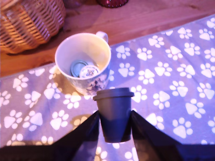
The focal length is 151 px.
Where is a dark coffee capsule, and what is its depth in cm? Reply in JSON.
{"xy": [113, 110], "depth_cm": 11.2}
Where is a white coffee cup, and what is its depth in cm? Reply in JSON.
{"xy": [97, 46], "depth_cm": 25.1}
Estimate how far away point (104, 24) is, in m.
0.359
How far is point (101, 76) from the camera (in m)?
0.221
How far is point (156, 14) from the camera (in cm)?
36.6
